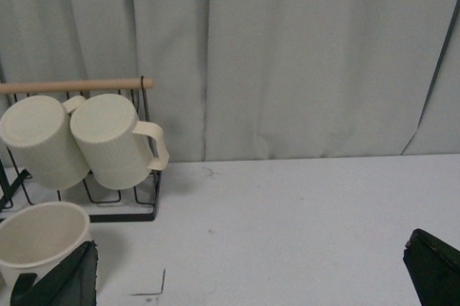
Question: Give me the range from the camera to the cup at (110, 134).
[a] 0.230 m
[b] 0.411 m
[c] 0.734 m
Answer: [b] 0.411 m

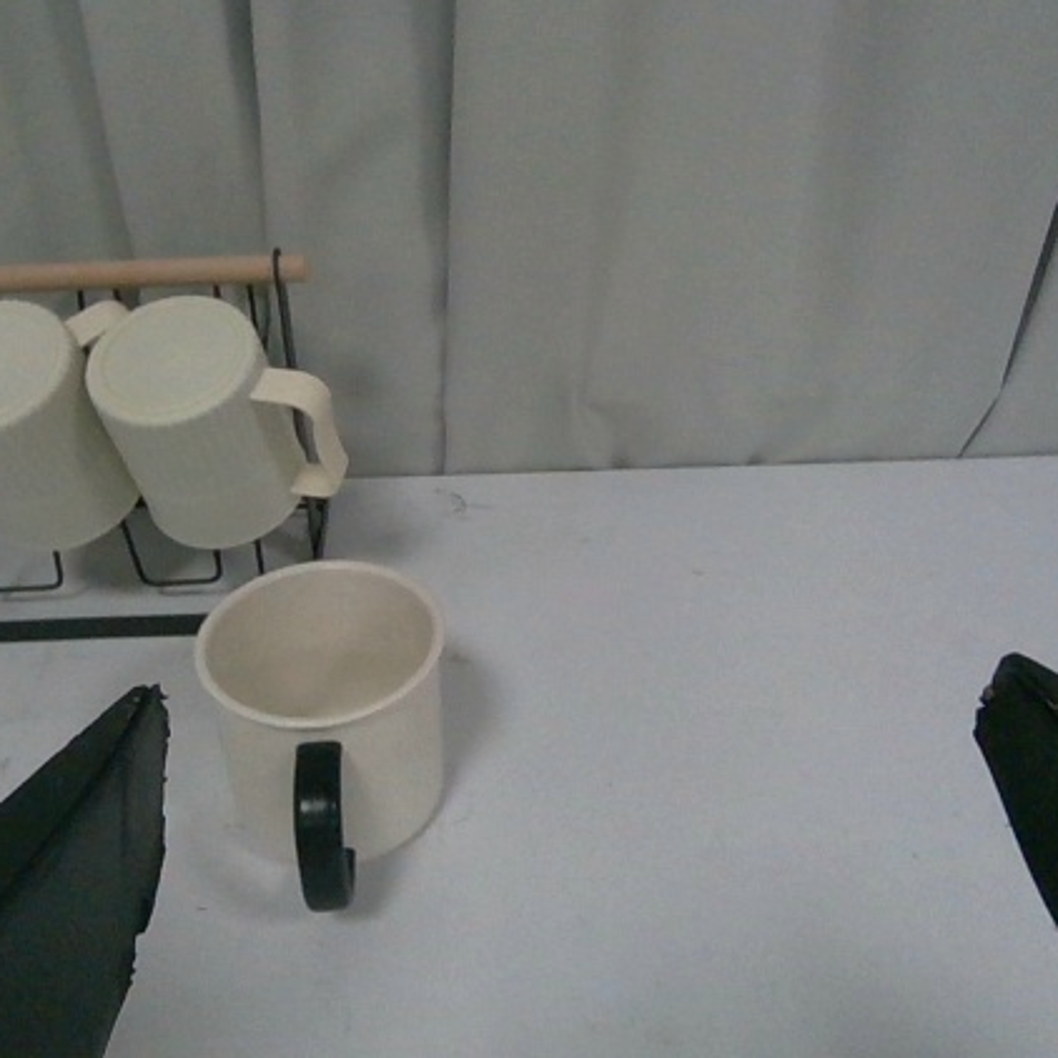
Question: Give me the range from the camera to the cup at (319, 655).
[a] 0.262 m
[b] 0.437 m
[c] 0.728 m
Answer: [b] 0.437 m

